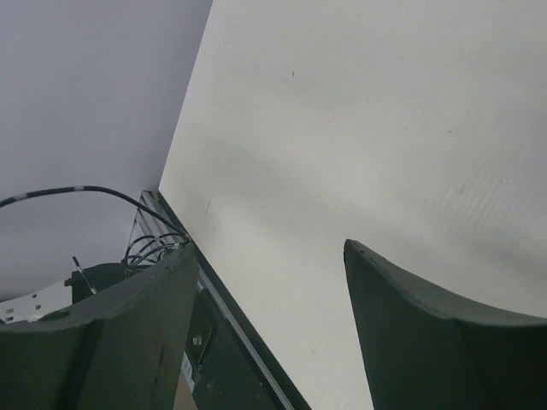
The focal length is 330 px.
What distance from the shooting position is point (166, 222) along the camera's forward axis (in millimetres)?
607

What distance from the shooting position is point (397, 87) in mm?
267

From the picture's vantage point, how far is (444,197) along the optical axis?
8.99 inches

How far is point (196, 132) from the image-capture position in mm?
551

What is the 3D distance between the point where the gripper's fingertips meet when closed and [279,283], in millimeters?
208

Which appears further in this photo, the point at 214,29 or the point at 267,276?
the point at 214,29

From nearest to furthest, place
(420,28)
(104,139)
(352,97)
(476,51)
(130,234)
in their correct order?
(476,51) < (420,28) < (352,97) < (104,139) < (130,234)

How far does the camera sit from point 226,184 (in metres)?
0.46

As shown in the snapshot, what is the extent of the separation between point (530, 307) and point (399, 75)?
187 mm

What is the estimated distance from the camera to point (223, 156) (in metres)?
0.47

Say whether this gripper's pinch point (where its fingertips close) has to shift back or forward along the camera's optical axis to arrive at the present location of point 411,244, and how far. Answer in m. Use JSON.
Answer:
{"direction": "forward", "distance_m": 0.093}

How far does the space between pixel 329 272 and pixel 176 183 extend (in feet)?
1.26

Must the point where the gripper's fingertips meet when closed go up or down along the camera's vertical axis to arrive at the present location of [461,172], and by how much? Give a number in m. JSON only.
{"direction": "up", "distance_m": 0.042}

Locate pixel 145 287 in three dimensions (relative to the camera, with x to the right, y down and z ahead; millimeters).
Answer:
(-36, 22, 93)

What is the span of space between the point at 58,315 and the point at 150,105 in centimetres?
65.4

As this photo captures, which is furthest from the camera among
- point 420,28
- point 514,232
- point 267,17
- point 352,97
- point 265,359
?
point 267,17

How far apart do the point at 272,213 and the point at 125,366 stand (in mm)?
299

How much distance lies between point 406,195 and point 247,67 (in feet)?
0.98

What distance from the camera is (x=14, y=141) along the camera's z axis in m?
0.56

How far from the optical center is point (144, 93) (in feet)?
2.09

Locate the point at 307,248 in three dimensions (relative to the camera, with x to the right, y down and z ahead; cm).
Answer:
(3.2, 3.7, 32.4)

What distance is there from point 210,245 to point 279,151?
0.588ft

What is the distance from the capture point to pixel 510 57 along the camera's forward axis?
0.21 m

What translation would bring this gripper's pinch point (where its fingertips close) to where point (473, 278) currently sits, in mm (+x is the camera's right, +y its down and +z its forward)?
(127, 26, 59)

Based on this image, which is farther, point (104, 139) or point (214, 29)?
point (104, 139)

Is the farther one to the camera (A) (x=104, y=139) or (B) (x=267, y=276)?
(A) (x=104, y=139)

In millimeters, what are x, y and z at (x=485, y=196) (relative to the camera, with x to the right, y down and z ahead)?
(133, -9, 209)
